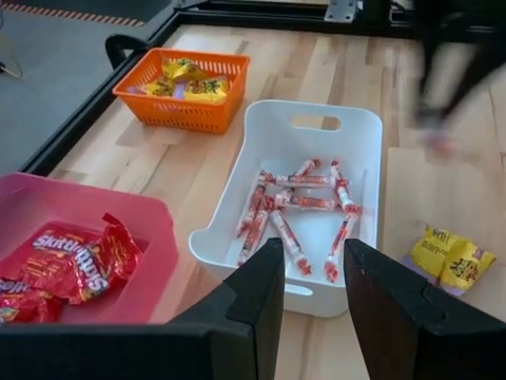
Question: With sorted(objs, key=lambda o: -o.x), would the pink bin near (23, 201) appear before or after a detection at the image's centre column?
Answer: after

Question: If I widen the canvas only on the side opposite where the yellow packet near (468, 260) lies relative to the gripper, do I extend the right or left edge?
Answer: left

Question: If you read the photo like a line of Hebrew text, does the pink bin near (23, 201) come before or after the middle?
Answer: after

